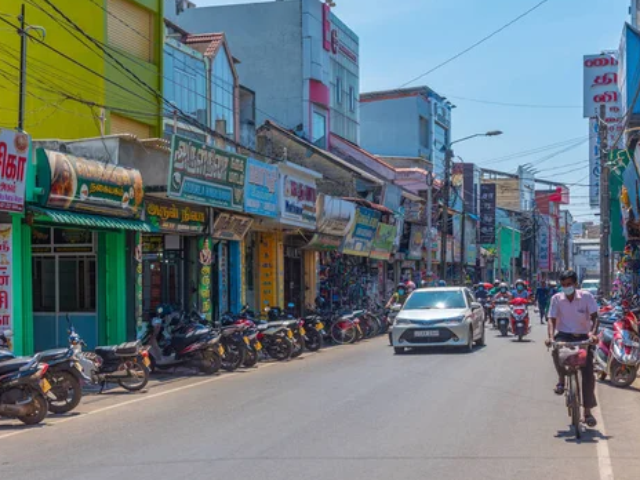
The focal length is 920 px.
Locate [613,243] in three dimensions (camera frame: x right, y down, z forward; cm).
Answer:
(1237, 14, 3899)

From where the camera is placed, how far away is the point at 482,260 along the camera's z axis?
7518cm

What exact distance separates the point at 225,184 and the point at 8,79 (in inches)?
237

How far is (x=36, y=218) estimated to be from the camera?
17442mm

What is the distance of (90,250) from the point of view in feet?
69.1

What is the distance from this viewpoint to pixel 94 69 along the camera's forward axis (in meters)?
23.4

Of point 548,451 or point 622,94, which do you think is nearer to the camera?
point 548,451

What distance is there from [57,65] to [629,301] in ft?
49.8

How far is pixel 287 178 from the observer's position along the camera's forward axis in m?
29.5

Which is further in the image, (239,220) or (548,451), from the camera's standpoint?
(239,220)

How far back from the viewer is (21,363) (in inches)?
467

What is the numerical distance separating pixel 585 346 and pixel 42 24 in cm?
1820

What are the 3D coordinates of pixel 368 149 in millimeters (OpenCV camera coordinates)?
(3408, -6294, 64028)

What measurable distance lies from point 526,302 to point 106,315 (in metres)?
12.6

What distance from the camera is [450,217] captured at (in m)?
60.7

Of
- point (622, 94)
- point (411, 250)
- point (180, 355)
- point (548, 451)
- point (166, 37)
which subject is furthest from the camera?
point (411, 250)

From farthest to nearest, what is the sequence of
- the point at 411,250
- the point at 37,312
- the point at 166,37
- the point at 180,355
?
the point at 411,250, the point at 166,37, the point at 37,312, the point at 180,355

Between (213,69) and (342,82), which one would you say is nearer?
(213,69)

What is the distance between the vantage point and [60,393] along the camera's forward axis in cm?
1292

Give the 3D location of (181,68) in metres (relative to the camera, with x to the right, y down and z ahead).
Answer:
(-4.16, -5.15, 27.48)

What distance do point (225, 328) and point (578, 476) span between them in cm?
1150

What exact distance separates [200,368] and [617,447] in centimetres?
994

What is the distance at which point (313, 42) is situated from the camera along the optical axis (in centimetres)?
4276
